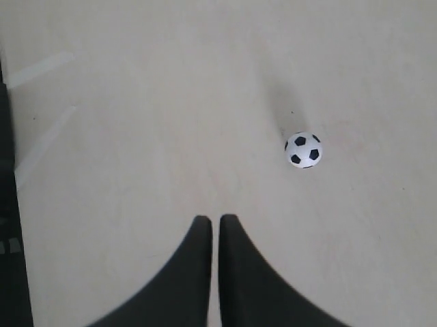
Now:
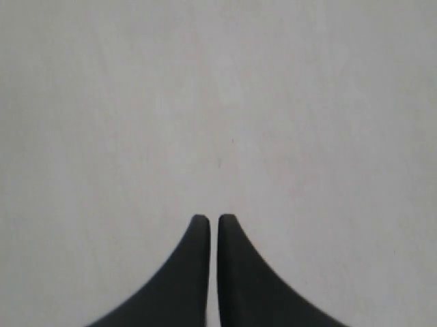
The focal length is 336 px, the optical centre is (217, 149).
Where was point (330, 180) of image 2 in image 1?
[384, 139]
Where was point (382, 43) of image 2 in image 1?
[418, 19]
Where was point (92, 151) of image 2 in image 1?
[176, 134]
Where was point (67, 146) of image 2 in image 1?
[158, 132]
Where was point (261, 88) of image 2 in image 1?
[310, 70]
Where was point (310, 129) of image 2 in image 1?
[359, 97]
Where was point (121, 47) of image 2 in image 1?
[196, 56]
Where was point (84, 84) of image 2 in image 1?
[169, 86]
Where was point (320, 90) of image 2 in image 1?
[365, 65]
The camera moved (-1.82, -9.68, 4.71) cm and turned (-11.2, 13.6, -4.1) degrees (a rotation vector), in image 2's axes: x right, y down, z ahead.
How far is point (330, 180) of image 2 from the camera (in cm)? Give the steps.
Same point in image 1: (384, 139)
Lens distortion: small
Without the rotation = (384, 139) rotated by (11.2, -13.6, 4.1) degrees = (298, 84)
Shift in y = 84 - 180 = -96 px
Pixels from centre = 84 - 149 = -65 px
Depth = (focal length × move down - pixels from centre × move ahead) / shift = (336 × (-9.68) - (-65) × 4.71) / (-96) = (-3252.48 - (-306.15)) / (-96) = -2946.33 / (-96) = 30.7 cm
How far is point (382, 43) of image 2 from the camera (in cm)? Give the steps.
Same point in image 1: (418, 19)
Lens distortion: small
Without the rotation = (418, 19) rotated by (11.2, -13.6, 4.1) degrees = (345, -31)
Shift in y = -31 - 43 = -74 px
Pixels from centre = -31 - 149 = -180 px
Depth = (focal length × move down - pixels from centre × move ahead) / shift = (336 × (-9.68) - (-180) × 4.71) / (-74) = (-3252.48 - (-847.8)) / (-74) = -2404.68 / (-74) = 32.5 cm
